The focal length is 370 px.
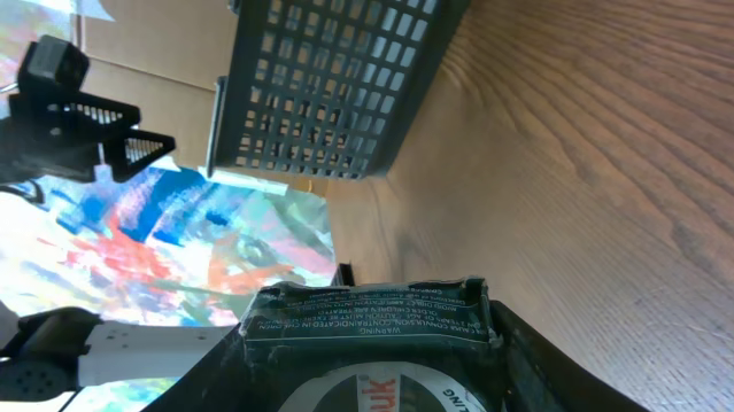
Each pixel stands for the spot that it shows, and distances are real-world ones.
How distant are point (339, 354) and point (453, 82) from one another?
18.14 inches

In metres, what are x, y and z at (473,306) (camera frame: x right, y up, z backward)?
(0.022, -0.021, -0.077)

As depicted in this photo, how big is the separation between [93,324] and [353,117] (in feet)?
1.46

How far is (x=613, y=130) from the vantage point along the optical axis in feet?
0.83

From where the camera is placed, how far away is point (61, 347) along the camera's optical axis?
43.2cm

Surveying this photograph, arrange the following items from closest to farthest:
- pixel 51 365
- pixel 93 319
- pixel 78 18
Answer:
1. pixel 51 365
2. pixel 93 319
3. pixel 78 18

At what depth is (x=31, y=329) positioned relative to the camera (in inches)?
17.81

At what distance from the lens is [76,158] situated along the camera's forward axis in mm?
358

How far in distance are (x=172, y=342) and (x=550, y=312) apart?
448 millimetres

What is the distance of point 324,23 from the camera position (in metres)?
0.46

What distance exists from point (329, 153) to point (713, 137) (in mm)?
444

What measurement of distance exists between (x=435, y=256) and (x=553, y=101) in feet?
0.68

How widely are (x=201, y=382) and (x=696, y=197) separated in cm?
25.2

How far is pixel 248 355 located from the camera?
0.237 feet

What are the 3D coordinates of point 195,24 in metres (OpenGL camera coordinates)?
(-0.358, 0.380, -0.770)

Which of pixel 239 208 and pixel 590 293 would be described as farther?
pixel 239 208

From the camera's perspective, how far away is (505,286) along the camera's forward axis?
0.32 metres

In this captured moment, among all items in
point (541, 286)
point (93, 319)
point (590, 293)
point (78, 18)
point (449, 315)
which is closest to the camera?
point (449, 315)

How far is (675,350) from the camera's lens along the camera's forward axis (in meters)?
0.20

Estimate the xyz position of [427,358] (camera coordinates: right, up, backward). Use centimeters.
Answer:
(1.2, -3.0, -7.2)

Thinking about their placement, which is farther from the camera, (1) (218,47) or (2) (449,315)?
(1) (218,47)

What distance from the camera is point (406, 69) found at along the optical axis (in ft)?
1.68
